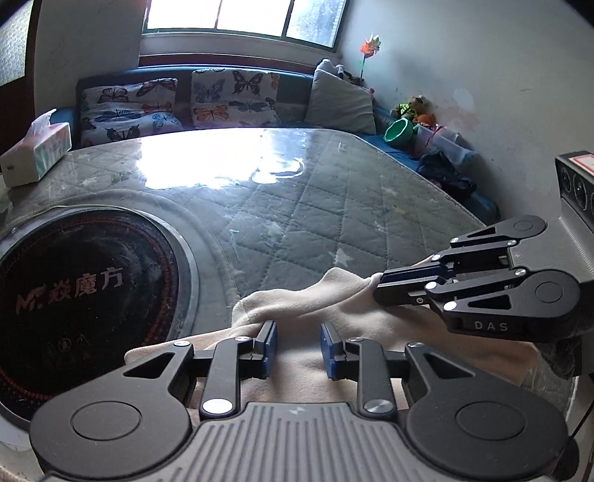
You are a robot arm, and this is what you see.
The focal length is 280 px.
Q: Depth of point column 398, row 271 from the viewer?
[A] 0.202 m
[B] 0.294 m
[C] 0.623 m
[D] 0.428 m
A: [A]
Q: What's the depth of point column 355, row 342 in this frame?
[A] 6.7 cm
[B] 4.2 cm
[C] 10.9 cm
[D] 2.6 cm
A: [C]
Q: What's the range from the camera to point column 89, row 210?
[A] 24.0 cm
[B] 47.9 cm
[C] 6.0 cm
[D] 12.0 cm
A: [A]
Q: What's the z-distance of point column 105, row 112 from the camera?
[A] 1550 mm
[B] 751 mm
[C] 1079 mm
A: [C]
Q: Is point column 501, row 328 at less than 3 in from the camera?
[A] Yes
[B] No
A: [B]
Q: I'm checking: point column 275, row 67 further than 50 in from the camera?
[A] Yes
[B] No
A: [A]
